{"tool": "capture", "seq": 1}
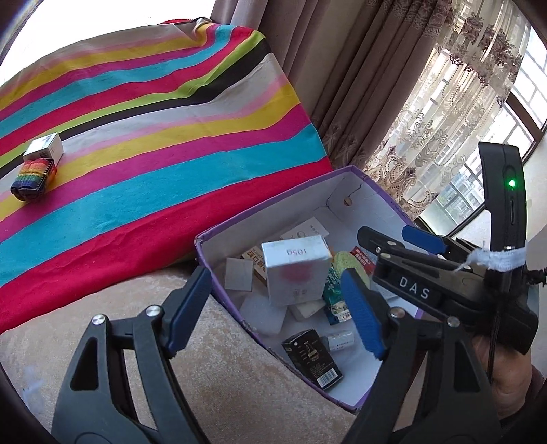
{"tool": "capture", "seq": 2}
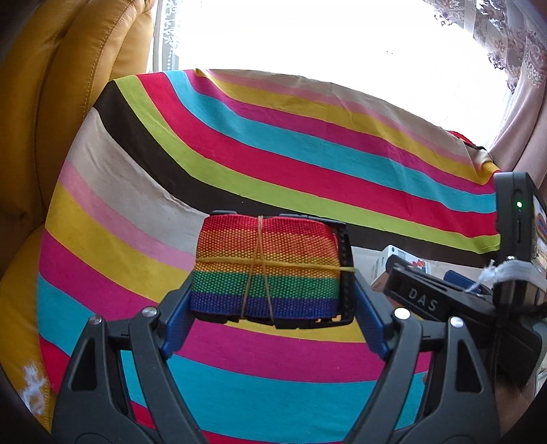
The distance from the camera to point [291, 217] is 10.5 cm.
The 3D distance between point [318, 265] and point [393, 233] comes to 25.9 cm.
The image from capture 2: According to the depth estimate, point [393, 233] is 29.2 cm from the camera.
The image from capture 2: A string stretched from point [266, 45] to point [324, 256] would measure 49.6 cm.
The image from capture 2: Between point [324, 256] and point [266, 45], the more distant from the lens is point [266, 45].
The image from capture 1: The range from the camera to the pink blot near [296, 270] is 19.4 cm.
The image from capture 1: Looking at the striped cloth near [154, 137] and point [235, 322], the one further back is the striped cloth near [154, 137].
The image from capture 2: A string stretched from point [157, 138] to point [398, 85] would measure 52.8 cm.
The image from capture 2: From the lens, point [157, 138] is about 22.6 cm away.
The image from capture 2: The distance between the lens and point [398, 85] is 38.3 cm.
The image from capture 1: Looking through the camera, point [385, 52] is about 57.1 cm away.
